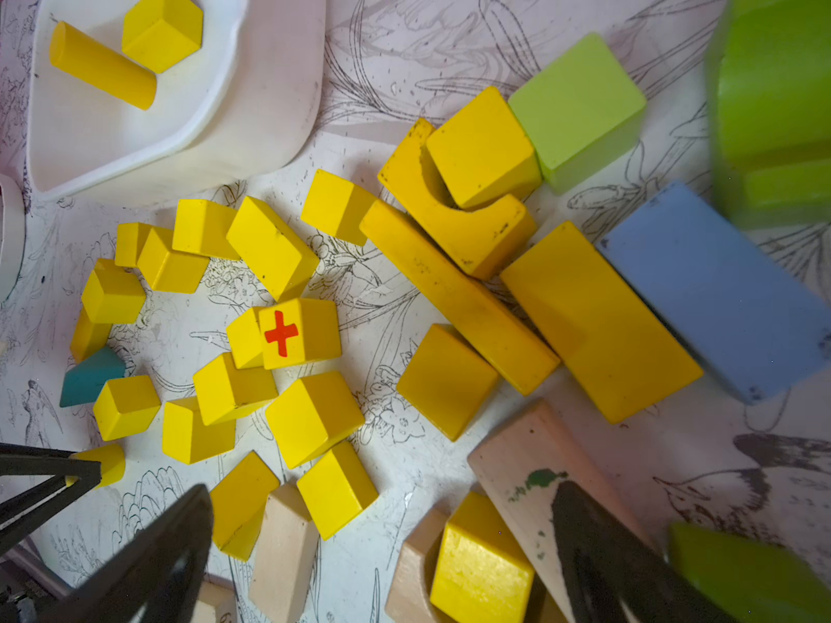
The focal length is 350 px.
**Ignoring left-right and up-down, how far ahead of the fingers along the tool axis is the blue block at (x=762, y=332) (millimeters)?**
23 mm.

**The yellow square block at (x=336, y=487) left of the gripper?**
Yes.

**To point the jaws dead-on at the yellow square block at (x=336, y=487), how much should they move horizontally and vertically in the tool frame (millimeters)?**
22 mm to the left; 61 mm down.

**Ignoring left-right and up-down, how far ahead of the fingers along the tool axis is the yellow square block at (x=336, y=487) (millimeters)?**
52 mm.

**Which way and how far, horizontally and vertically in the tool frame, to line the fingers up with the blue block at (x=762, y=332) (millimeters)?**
107 mm to the right; 37 mm up.

